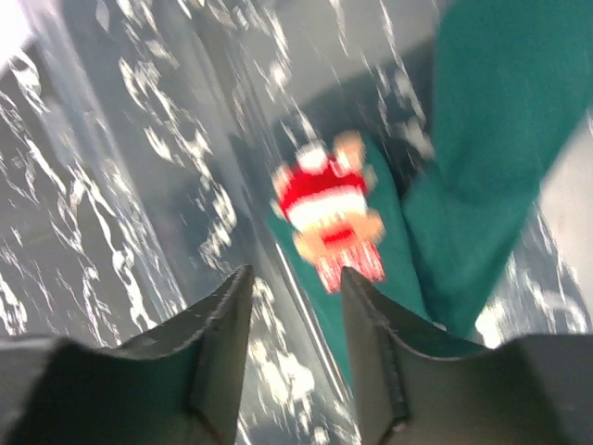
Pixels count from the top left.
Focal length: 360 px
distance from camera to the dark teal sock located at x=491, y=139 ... 17.4 cm
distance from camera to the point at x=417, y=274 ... 22.0 cm
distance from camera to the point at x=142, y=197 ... 30.8 cm
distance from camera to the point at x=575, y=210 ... 20.0 cm
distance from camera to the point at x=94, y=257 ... 34.9 cm
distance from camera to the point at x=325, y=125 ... 23.7 cm
